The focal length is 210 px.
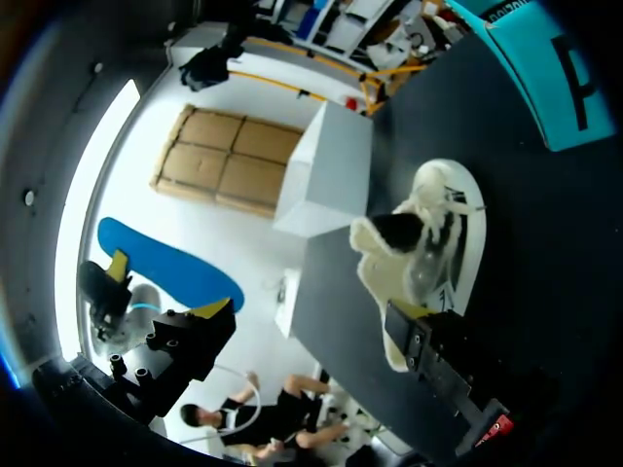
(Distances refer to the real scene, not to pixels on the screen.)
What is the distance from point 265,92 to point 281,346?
7.852 feet

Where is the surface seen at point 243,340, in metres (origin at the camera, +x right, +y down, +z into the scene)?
(-0.552, 0.887, 1.446)

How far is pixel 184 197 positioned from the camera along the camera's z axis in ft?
4.454

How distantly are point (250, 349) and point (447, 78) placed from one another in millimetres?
1908

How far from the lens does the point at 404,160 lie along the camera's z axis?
0.344 metres

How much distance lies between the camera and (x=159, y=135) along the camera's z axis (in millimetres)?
1366

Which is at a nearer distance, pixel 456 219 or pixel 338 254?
pixel 456 219

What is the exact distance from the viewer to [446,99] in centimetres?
24.3

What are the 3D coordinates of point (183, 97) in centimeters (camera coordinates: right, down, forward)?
(-130.6, -135.5, 146.9)

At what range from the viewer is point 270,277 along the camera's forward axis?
5.151ft

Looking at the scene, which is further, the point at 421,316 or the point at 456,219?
the point at 456,219

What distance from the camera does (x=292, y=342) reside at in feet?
5.131

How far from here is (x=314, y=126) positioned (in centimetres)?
56.5

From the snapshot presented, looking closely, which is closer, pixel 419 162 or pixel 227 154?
pixel 419 162

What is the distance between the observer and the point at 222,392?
1.304 metres

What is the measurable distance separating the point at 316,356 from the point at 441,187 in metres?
0.489

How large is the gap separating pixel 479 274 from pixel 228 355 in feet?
5.894

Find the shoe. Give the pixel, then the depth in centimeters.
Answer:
(428, 253), 15.9 centimeters
